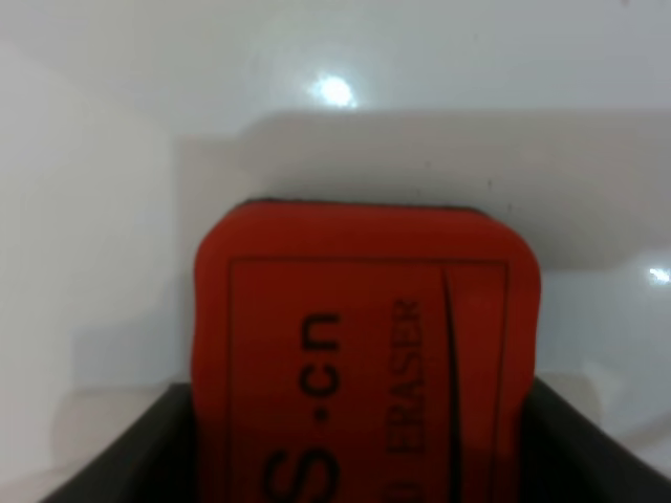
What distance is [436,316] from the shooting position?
101mm

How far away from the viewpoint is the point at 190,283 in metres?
0.12

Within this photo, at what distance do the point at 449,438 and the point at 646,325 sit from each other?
5.6cm

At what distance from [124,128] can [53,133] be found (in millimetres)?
12

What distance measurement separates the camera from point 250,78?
0.12 meters

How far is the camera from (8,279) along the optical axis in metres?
0.12

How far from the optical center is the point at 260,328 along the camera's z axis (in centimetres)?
9.9

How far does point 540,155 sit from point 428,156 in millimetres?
22

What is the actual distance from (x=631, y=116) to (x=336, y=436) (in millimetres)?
82

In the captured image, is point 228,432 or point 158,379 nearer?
point 228,432

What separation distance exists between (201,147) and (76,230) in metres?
0.03

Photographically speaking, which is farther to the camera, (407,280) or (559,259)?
(559,259)

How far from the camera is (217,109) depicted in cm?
11.6

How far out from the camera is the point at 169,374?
5.02 inches

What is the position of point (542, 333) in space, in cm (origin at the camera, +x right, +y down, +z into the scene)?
(4.2, 1.7, 13.2)

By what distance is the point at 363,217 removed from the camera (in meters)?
0.10

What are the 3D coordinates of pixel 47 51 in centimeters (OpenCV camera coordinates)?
(-5.0, -3.5, 11.1)

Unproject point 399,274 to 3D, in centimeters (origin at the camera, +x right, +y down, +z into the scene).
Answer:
(1.0, 0.3, 10.0)

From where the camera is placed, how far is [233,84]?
115mm

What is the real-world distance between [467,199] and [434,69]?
2.5 cm
